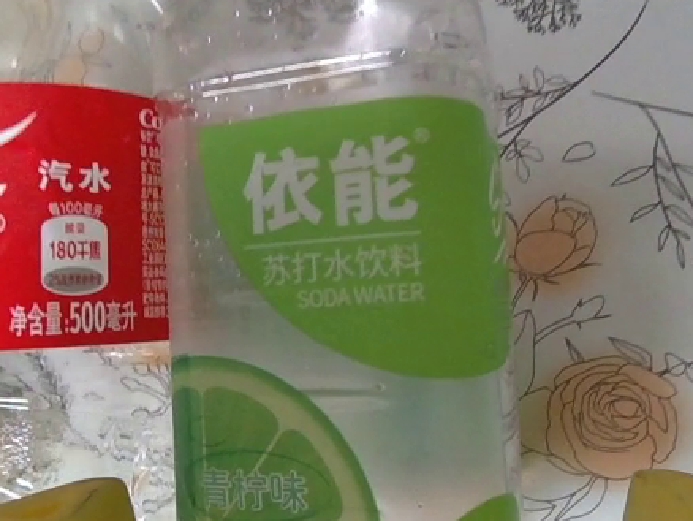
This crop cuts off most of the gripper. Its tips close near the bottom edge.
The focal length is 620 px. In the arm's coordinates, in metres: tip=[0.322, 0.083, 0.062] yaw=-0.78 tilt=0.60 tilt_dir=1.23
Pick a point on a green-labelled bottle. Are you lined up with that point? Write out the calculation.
Green-labelled bottle: pixel (336, 363)
Where the gripper would land, going straight down: (379, 502)
Gap right in the picture ≈ -0.003 m
Gap up in the picture ≈ 0.021 m
Picture right, in the arm's axes = (cos(yaw), sin(yaw)) = (cos(-0.78), sin(-0.78)) = (0.711, -0.703)
Picture up, in the arm's axes = (-sin(yaw), cos(yaw)) = (0.703, 0.711)
Move = gap right × picture right + gap up × picture up = -0.003 × (0.711, -0.703) + 0.021 × (0.703, 0.711) = (0.013, 0.017) m
New position = tip + move = (0.322, 0.083) + (0.013, 0.017) = (0.335, 0.100) m
Length of the move = √(0.013² + 0.017²) = 0.021 m
Lined up (within 0.02 m)? 0.021 ≥ 0.02, so no
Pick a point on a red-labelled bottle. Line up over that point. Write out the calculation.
Red-labelled bottle: pixel (19, 236)
Where the gripper would land, going straight down: (379, 502)
Gap right in the picture ≈ -0.056 m
Gap up in the picture ≈ 0.042 m
Picture right, in the arm's axes = (cos(yaw), sin(yaw)) = (cos(-0.78), sin(-0.78)) = (0.711, -0.703)
Picture up, in the arm's axes = (-sin(yaw), cos(yaw)) = (0.703, 0.711)
Move = gap right × picture right + gap up × picture up = -0.056 × (0.711, -0.703) + 0.042 × (0.703, 0.711) = (-0.010, 0.069) m
New position = tip + move = (0.322, 0.083) + (-0.010, 0.069) = (0.312, 0.152) m
Length of the move = √((-0.010)² + 0.069²) = 0.070 m
Lined up to begin with (within 0.02 m)? 0.070 ≥ 0.02, so no
